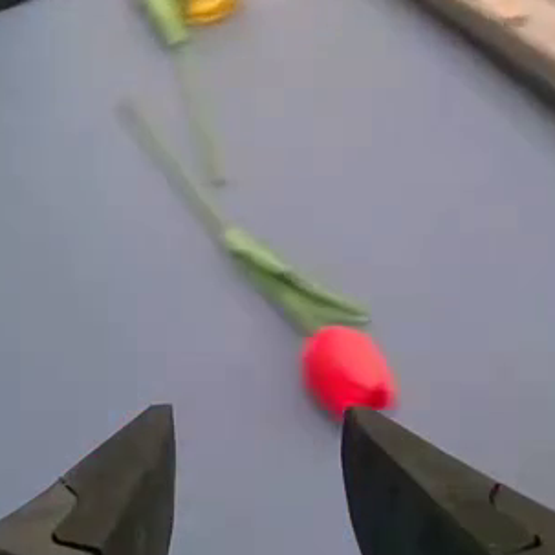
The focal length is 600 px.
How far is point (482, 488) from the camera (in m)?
0.072
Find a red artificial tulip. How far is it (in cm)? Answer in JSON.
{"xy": [345, 365], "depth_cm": 26.7}
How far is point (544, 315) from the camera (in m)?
0.293
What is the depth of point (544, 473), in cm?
24.9
